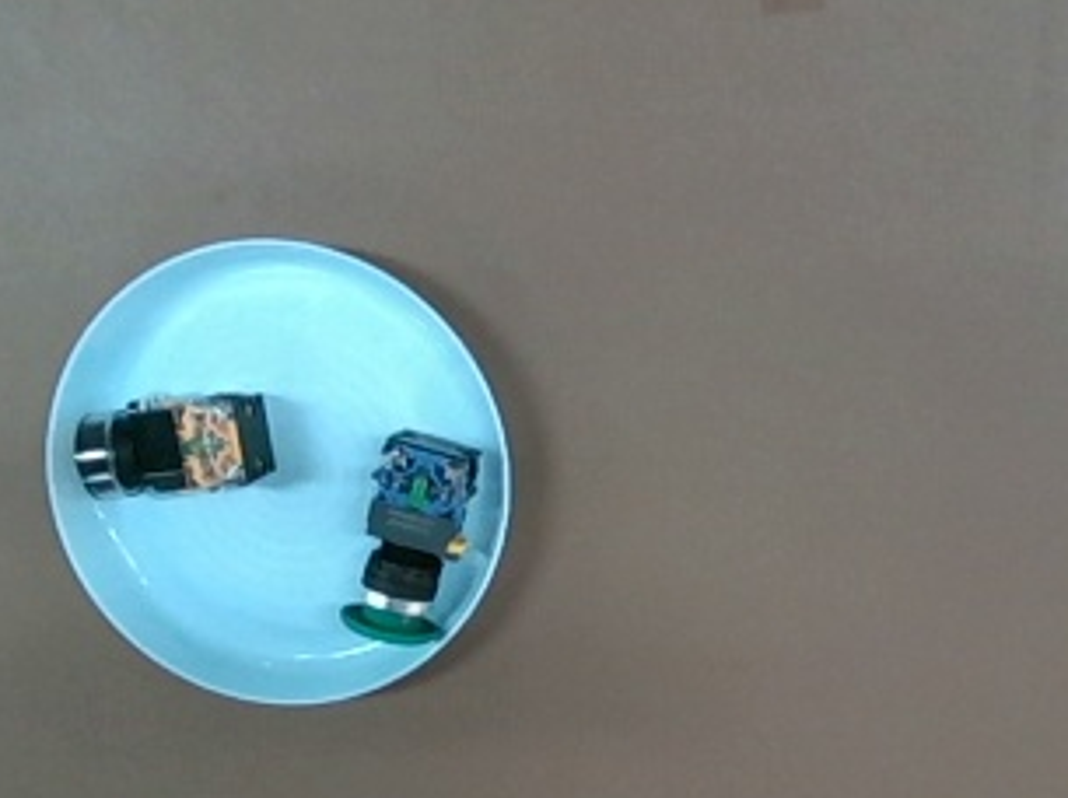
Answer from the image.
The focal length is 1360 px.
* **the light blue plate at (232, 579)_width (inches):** 7.3
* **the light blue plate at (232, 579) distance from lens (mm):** 553
